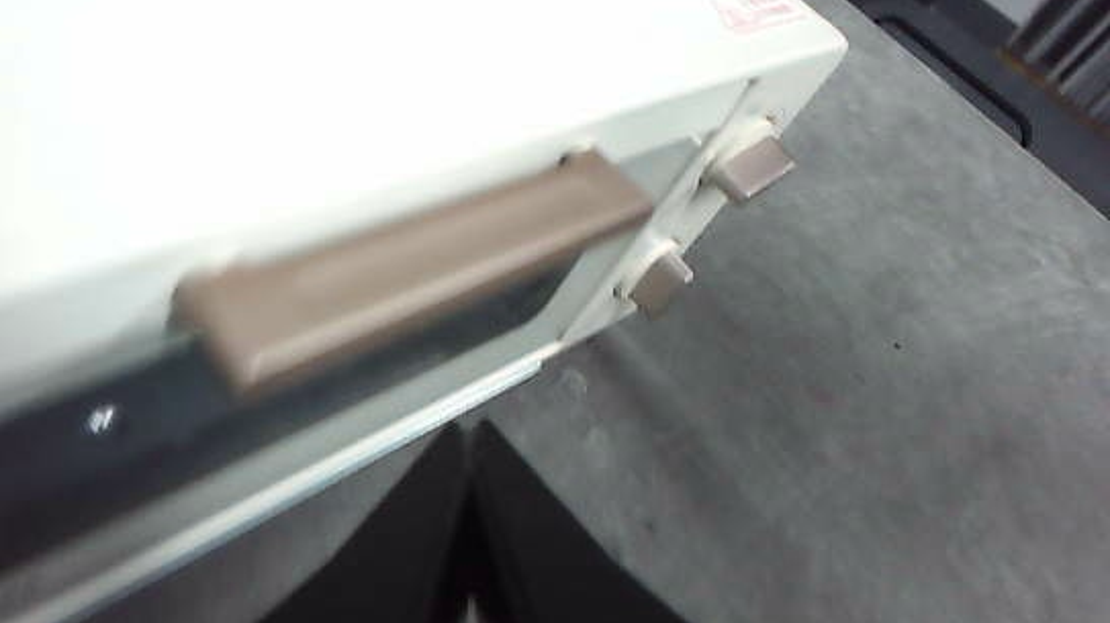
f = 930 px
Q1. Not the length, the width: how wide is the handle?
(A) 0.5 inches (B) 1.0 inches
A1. B

